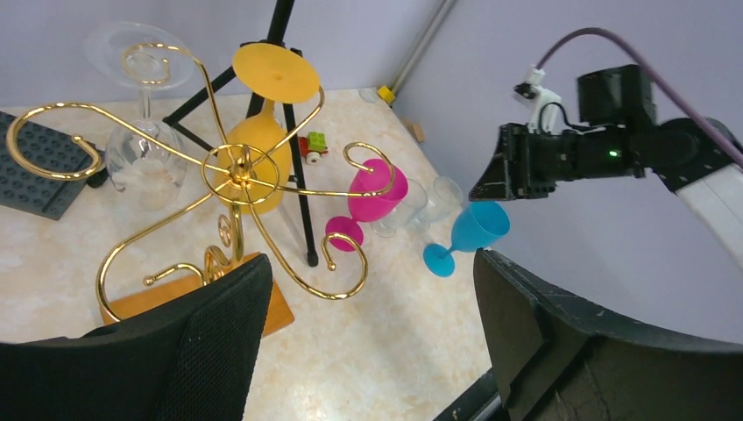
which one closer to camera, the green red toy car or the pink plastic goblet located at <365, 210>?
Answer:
The pink plastic goblet, it seems.
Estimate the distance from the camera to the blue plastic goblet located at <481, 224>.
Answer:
Close to 26.9 in.
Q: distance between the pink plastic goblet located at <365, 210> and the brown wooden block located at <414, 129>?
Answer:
19.6 in
